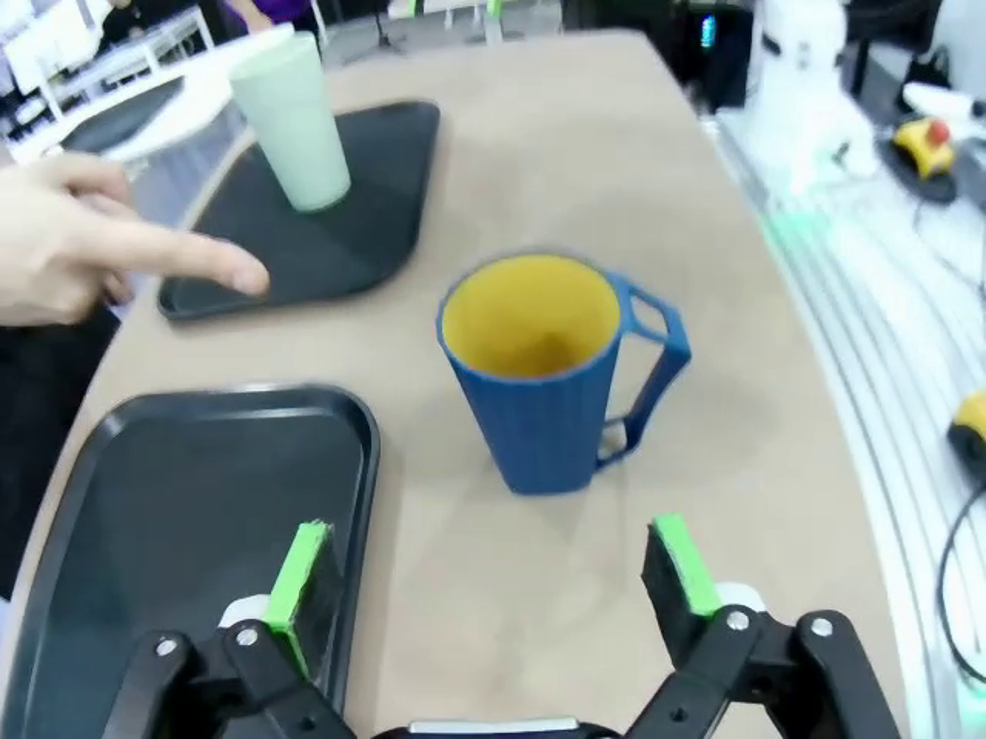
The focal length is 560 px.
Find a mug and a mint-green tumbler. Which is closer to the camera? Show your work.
Mug: pixel (532, 324), depth ≈ 27.6 cm
Mint-green tumbler: pixel (279, 85), depth ≈ 40.8 cm
Comparison: 27.6 < 40.8
Closer to the camera: mug
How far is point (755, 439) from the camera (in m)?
0.305
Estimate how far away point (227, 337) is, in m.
0.425
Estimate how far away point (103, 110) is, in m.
1.040
